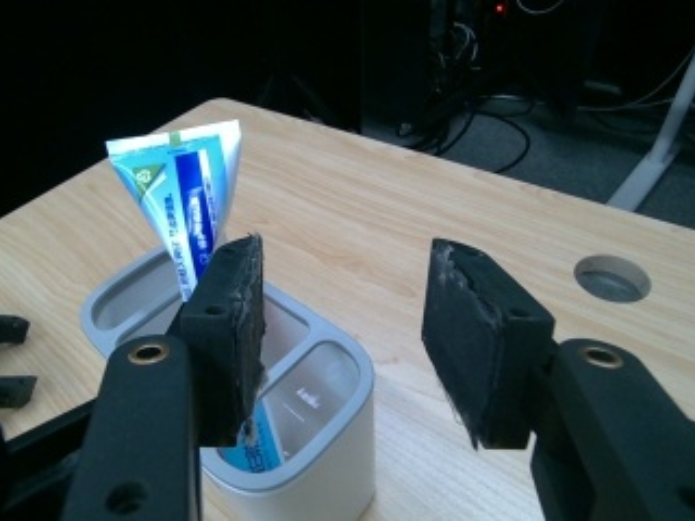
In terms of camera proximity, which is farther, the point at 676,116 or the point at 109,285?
the point at 676,116

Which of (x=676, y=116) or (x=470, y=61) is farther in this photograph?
(x=470, y=61)

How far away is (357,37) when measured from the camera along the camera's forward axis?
1.577 metres

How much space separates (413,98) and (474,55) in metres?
0.329

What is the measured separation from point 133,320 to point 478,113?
5.924ft

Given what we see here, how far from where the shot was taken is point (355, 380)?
0.641 ft

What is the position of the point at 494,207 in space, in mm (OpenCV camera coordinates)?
(129, -48, 433)

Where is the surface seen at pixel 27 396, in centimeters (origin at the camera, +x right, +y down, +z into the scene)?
(-22.3, 9.5, 30.9)

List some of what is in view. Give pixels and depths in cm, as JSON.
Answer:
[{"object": "holder", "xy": [326, 433], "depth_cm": 17.2}, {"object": "blue-and-white toothpaste tube", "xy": [179, 196], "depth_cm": 19.6}]

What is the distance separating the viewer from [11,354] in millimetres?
351

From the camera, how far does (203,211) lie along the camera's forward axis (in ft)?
0.643

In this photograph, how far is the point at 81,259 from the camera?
1.390 ft

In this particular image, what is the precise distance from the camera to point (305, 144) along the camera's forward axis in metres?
0.538

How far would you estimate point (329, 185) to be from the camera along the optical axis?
0.477 m

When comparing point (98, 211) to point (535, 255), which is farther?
point (98, 211)

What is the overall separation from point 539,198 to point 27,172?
0.825m

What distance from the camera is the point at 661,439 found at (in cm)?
5.7

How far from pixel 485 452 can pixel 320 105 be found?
1392 mm
